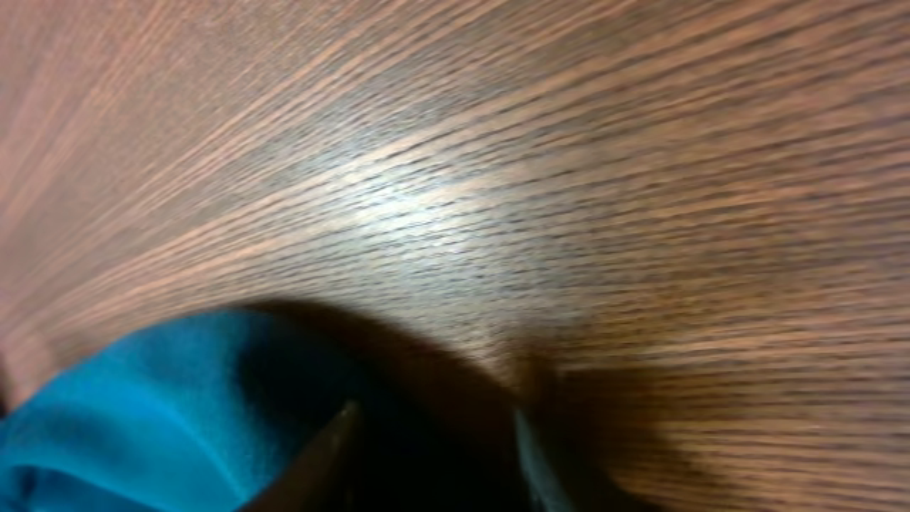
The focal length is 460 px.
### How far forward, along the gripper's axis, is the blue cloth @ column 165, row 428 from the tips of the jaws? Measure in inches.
~1.2 in

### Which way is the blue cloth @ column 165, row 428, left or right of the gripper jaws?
Left

